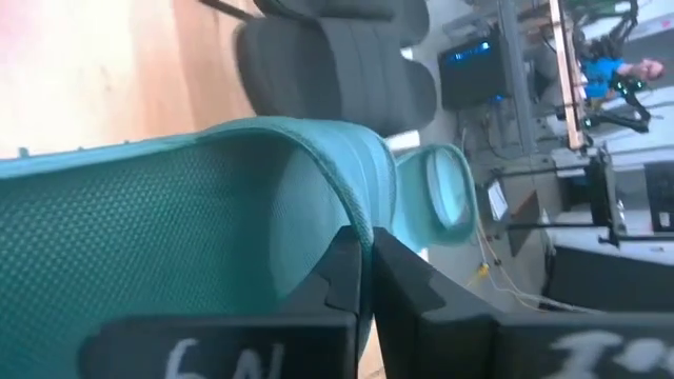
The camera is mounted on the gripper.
Distance of the spot at pixel [616, 98] from camera < 4 feet?
Nope.

In this photo, does the spot at pixel [152, 63] lie less than 2 feet from the point the shot was taken from?
Yep.

Please tell me the depth of the spot at pixel [546, 88] as seen from the camera. (Unit: feet) Just the number.
10.3

Distance of the spot at pixel [513, 63] from camera < 4 feet?
Nope.

Estimate how far from the lens the spot at pixel [528, 294] is. (Unit: feet) Just the number.
12.5

Which of the spot at pixel [322, 52] or the spot at pixel [203, 45] is the shorter distance from the camera?
spot at pixel [322, 52]

How far do you reckon the spot at pixel [616, 98] is from the spot at pixel [546, 88] (feet)? Just the number.
1.8

how far away is the spot at pixel [152, 63] from the spot at pixel [322, 52]
(Unit: feet) Just the number.
0.7

